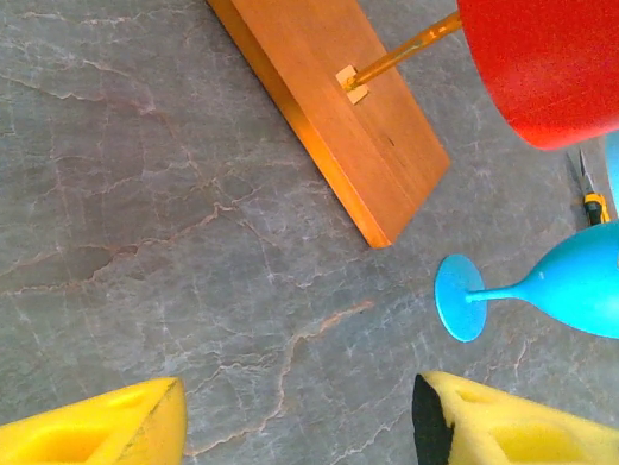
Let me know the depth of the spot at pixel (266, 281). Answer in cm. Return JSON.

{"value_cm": 28.4}

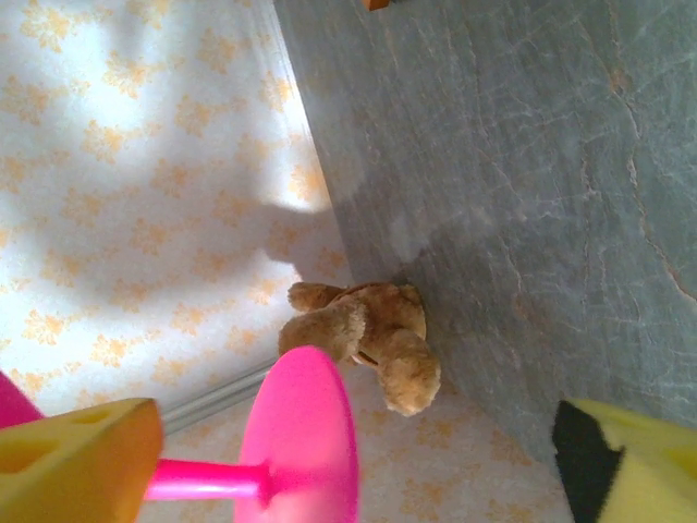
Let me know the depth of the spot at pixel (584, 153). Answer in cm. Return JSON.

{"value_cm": 22.1}

